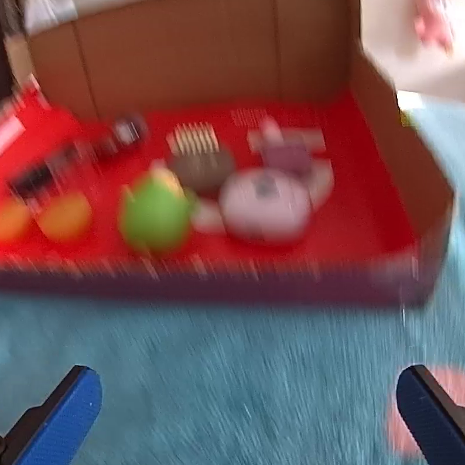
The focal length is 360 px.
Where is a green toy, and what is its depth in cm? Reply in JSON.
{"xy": [156, 213], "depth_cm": 18.2}
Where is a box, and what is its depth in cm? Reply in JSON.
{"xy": [188, 278], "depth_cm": 14.0}
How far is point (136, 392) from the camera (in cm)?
14.7
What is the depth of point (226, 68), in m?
0.314
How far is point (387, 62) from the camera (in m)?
1.052
